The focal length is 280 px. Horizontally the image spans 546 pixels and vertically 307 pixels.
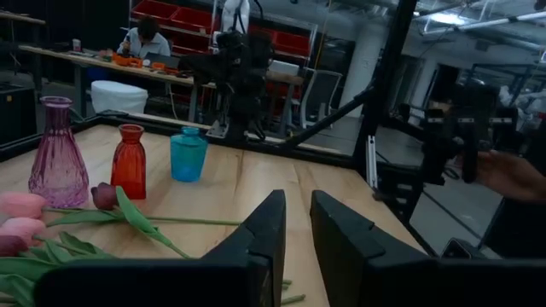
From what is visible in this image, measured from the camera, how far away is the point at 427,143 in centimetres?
81.3

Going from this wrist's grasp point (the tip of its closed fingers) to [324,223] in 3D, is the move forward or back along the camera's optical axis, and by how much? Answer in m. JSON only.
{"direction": "back", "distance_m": 0.026}

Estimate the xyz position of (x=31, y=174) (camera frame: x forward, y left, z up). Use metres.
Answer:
(0.363, 0.323, -0.024)

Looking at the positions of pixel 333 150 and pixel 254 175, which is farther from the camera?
pixel 333 150

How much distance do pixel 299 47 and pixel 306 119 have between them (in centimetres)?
115.2

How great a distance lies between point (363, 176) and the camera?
2.458 ft

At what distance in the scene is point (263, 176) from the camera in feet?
2.038

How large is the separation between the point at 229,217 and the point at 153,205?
12.0 cm

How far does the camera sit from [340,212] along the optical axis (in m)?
0.083

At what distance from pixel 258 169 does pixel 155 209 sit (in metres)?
0.277

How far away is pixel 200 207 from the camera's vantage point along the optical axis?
1.473ft

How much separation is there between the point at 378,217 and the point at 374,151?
0.256 m

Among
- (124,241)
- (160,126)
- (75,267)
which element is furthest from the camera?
(160,126)

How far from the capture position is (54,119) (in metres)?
0.351

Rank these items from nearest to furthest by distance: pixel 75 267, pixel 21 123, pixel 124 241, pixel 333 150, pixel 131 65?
pixel 75 267
pixel 124 241
pixel 333 150
pixel 21 123
pixel 131 65

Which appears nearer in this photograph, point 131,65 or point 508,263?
point 508,263

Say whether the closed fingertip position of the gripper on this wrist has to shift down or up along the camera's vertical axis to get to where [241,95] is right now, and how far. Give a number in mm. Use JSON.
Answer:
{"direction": "up", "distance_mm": 177}

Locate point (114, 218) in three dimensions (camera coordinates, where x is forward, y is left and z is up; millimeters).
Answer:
(371, 217, -85)

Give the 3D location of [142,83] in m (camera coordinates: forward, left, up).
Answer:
(2.703, 1.299, 0.719)

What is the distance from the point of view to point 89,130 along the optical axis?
0.658 metres

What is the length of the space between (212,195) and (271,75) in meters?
2.412

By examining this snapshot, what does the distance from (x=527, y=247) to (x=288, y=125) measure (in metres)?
2.397

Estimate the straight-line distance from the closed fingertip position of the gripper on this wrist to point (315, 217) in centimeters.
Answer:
1.5

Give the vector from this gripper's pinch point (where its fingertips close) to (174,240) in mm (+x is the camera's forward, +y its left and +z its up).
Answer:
(254, 143, -93)

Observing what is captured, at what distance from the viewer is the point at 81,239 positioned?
331 millimetres

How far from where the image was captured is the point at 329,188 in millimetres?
633

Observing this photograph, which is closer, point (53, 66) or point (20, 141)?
point (20, 141)
